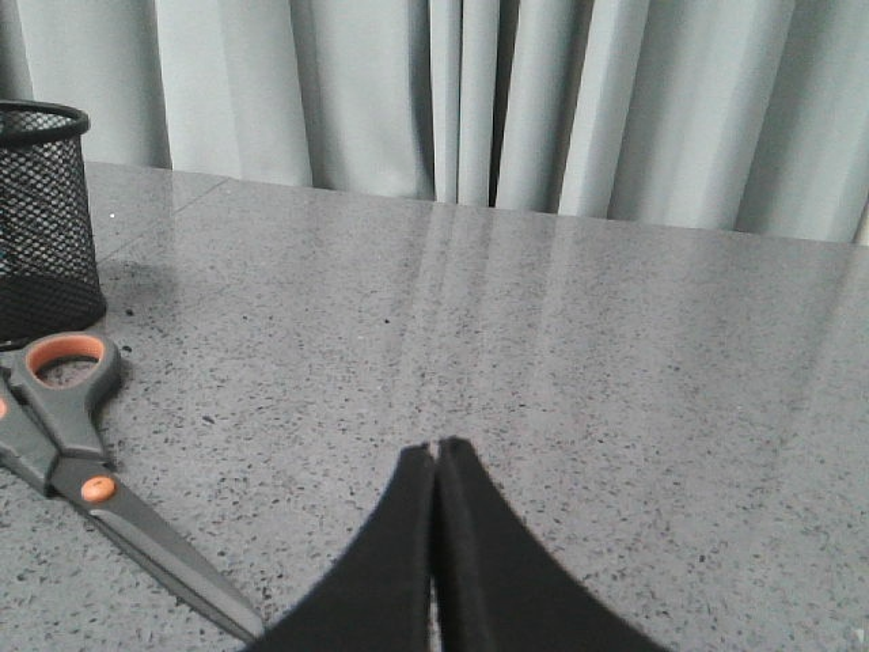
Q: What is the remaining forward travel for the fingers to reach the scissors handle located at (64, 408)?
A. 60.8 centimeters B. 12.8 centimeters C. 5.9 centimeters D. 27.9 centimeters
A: B.
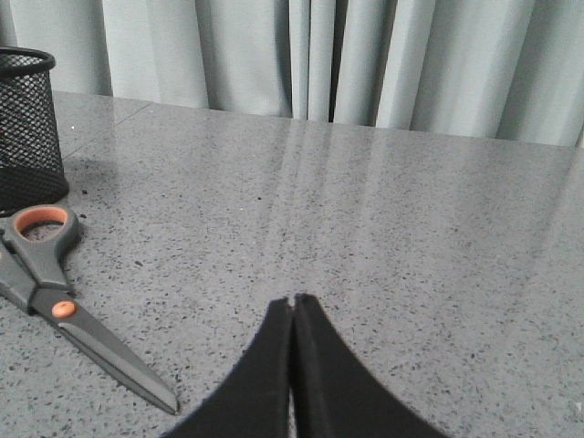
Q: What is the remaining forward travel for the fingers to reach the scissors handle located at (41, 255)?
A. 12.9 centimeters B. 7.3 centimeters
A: A.
